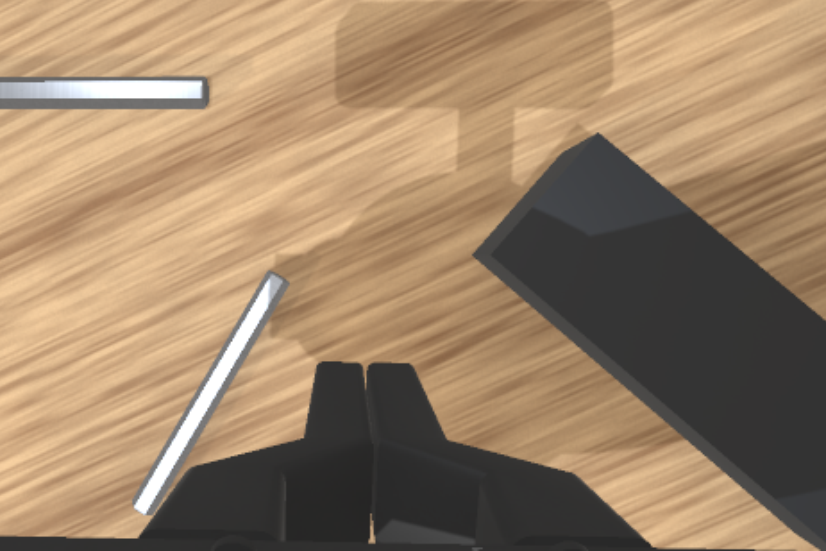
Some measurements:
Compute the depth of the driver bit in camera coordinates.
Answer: 224 mm.
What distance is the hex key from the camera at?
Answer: 230 mm.
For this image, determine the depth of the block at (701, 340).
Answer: 184 mm.
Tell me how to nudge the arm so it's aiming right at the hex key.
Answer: Left: 88 mm; up: 43 mm.
